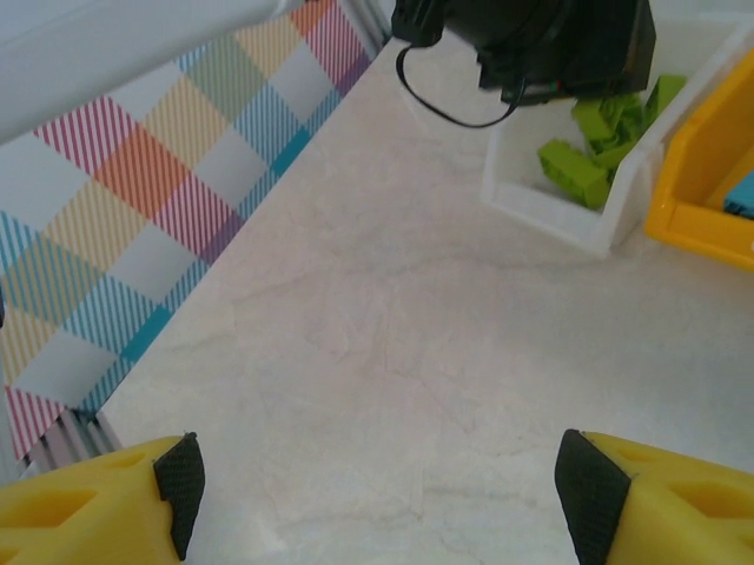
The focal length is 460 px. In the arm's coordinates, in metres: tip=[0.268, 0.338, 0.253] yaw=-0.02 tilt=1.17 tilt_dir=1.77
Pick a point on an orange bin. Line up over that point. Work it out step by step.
Orange bin: pixel (710, 153)
Where the gripper would land: below the picture
Error right in the picture: about 0.154 m
Error up in the picture: about 0.226 m
Picture right, in the arm's axes = (cos(yaw), sin(yaw)) = (cos(-0.02), sin(-0.02)) = (1.000, -0.020)
Picture up, in the arm's axes = (-sin(yaw), cos(yaw)) = (0.020, 1.000)
Move = error right * picture right + error up * picture up = 0.154 * (1.000, -0.020) + 0.226 * (0.020, 1.000) = (0.159, 0.223) m
New position = tip + move = (0.268, 0.338) + (0.159, 0.223) = (0.427, 0.561) m
Distance to move = sqrt(0.159^2 + 0.223^2) = 0.274 m
Lined up before the move (within 0.02 m)? 0.274 >= 0.02, so no
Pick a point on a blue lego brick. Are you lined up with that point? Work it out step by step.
Blue lego brick: pixel (739, 200)
Where the gripper would land: below the picture
Error right in the picture: about 0.156 m
Error up in the picture: about 0.191 m
Picture right, in the arm's axes = (cos(yaw), sin(yaw)) = (cos(-0.02), sin(-0.02)) = (1.000, -0.020)
Picture up, in the arm's axes = (-sin(yaw), cos(yaw)) = (0.020, 1.000)
Move = error right * picture right + error up * picture up = 0.156 * (1.000, -0.020) + 0.191 * (0.020, 1.000) = (0.160, 0.188) m
New position = tip + move = (0.268, 0.338) + (0.160, 0.188) = (0.428, 0.526) m
Distance to move = sqrt(0.160^2 + 0.188^2) = 0.247 m
Lined up (within 0.02 m)? 0.247 >= 0.02, so no
